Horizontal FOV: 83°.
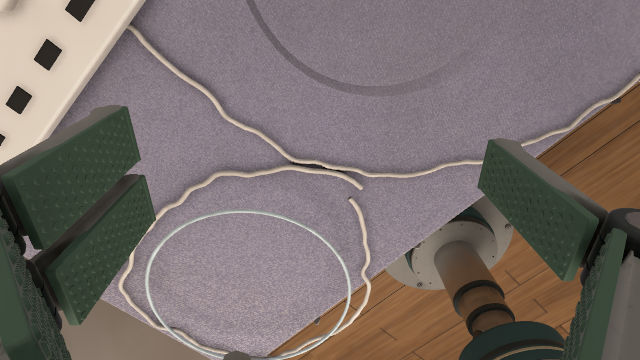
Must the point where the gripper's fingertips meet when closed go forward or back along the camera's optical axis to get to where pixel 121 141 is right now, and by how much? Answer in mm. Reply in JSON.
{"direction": "back", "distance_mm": 22}

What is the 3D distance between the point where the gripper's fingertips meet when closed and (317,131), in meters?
0.367

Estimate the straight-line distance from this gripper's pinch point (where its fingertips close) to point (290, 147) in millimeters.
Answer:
377

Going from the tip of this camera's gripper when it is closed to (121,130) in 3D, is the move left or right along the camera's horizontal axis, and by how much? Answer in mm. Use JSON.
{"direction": "left", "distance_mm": 82}

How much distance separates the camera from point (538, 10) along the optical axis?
46.9cm

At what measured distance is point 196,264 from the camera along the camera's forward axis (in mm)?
646

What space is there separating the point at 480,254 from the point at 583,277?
4.524 feet

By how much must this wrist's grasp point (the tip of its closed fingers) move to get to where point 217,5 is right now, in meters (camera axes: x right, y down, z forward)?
(-0.127, -0.213, 0.280)

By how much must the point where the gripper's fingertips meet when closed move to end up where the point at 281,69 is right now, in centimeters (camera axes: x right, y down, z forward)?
(-5.0, -14.4, 31.9)

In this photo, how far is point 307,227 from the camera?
1.811 ft

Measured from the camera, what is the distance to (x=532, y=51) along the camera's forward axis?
0.493 metres

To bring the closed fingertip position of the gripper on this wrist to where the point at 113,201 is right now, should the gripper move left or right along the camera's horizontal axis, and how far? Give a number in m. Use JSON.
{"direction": "left", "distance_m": 0.085}

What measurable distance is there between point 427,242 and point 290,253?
2.751ft

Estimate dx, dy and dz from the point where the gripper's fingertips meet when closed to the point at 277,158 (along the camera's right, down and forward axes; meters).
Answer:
(-0.063, -0.026, 0.380)

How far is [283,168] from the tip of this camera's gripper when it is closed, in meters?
0.383

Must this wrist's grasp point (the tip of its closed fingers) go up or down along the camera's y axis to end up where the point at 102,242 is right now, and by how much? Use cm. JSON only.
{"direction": "down", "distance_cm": 3.2}

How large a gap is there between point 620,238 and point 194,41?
0.490 meters

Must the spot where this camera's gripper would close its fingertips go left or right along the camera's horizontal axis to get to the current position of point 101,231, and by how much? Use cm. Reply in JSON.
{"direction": "left", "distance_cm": 8.2}

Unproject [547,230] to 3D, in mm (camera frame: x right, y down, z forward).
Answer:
(83, 18, 131)

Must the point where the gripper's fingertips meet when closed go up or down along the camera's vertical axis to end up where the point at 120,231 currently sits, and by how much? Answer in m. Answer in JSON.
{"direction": "down", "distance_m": 0.029}
